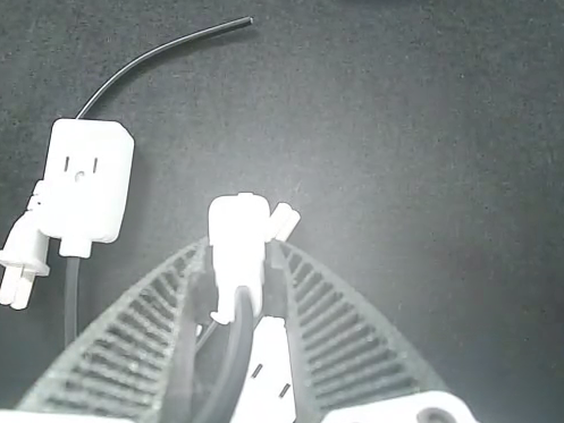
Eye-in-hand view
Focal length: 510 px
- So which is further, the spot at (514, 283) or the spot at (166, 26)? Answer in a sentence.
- From the camera's viewpoint, the farther of the spot at (514, 283) and the spot at (166, 26) is the spot at (166, 26).
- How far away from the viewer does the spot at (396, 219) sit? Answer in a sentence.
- From the lens, the spot at (396, 219) is about 22 centimeters away.
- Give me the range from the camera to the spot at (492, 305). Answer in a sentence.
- The scene depth at the spot at (492, 305) is 21 centimeters.
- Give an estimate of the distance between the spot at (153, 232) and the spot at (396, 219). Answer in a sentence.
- The straight-line distance between the spot at (153, 232) and the spot at (396, 219) is 10 centimeters.
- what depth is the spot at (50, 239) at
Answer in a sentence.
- The distance from the camera to the spot at (50, 239) is 22 centimeters.
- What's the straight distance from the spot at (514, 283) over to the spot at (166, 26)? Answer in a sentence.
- The real-world distance between the spot at (514, 283) and the spot at (166, 26) is approximately 19 centimeters.
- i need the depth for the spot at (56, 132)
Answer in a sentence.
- Seen from the camera, the spot at (56, 132) lies at a depth of 21 centimeters.
